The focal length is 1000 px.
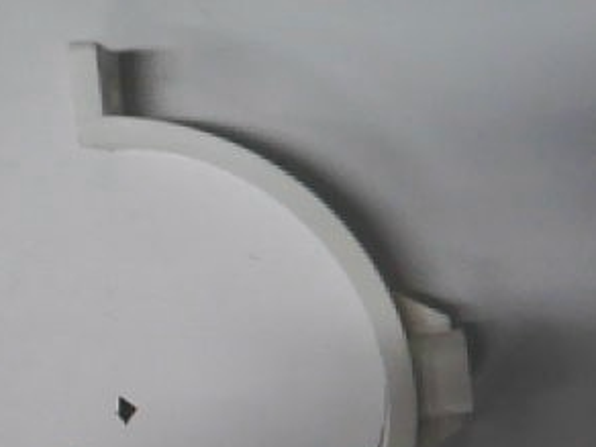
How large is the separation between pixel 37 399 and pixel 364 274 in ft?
0.264

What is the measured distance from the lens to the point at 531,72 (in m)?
0.223

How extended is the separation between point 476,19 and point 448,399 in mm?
84

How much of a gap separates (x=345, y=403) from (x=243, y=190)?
5.3 cm

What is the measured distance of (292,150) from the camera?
22.5 centimetres

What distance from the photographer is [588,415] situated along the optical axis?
22.3cm

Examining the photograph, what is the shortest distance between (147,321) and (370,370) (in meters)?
0.051

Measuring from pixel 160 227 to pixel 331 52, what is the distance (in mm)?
55

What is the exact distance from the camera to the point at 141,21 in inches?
8.94

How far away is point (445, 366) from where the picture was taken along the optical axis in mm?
208

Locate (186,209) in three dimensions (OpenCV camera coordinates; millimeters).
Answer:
(-25, -3, 227)

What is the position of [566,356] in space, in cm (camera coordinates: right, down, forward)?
(6.1, 3.0, 22.3)

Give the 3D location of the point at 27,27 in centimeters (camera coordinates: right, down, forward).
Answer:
(-5.9, -4.3, 22.9)

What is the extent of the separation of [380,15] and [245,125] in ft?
0.127

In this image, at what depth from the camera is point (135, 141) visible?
20.8 centimetres

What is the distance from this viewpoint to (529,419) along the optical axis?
224mm

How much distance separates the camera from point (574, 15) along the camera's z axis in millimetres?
223

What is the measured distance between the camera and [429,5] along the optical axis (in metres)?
0.224
